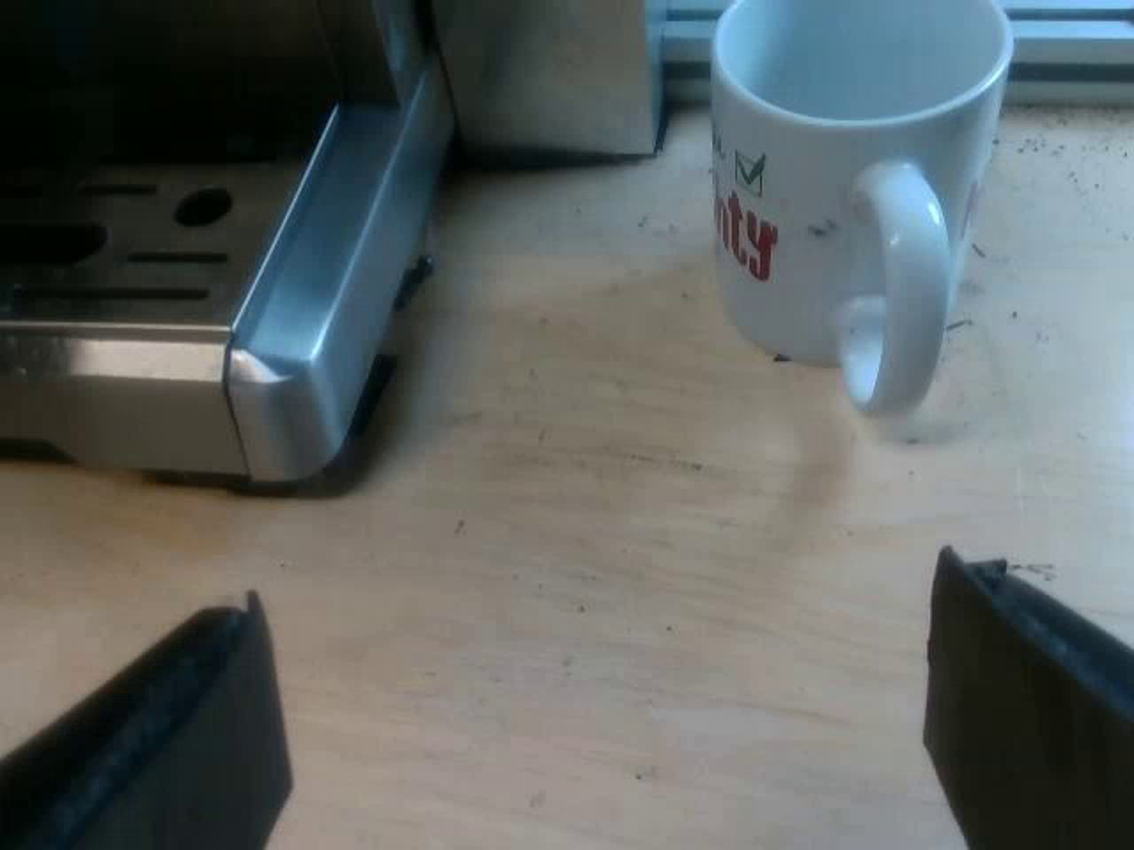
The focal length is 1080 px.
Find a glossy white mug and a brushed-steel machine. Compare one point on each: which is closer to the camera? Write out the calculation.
Glossy white mug: pixel (835, 195), depth ≈ 29.7 cm
Brushed-steel machine: pixel (319, 300), depth ≈ 32.7 cm
Comparison: 29.7 < 32.7
Answer: glossy white mug
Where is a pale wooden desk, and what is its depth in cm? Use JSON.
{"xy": [587, 514], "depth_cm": 33.3}
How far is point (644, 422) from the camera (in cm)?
35.2
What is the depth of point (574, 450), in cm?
34.8
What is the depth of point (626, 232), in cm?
40.8
